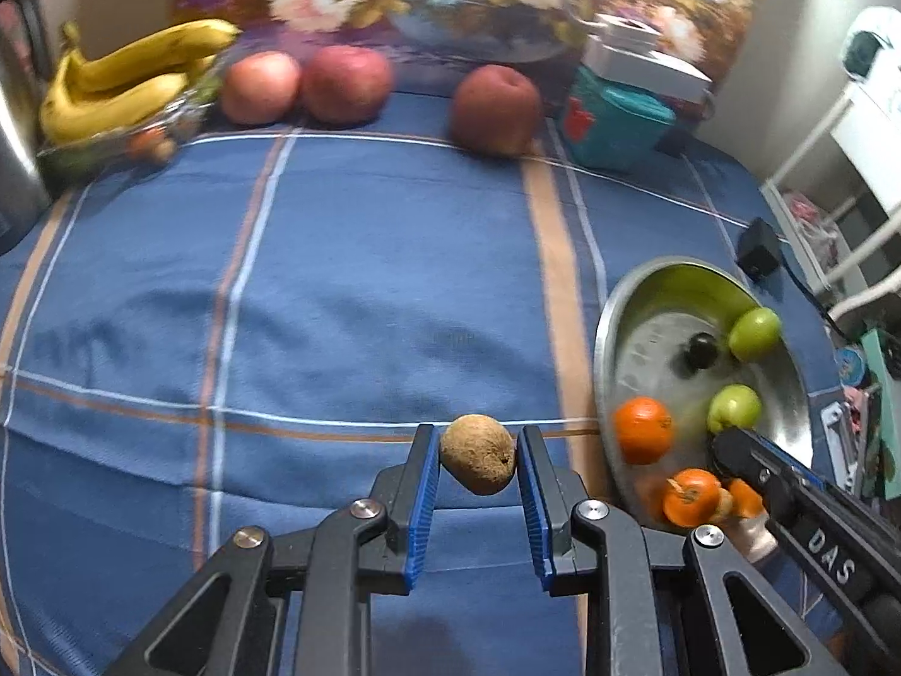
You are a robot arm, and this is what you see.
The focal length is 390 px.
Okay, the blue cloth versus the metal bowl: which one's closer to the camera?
The blue cloth.
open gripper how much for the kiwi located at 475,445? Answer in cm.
2.6 cm.
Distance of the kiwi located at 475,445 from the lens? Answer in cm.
11.4 cm.
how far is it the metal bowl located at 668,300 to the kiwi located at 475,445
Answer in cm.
22.7 cm.
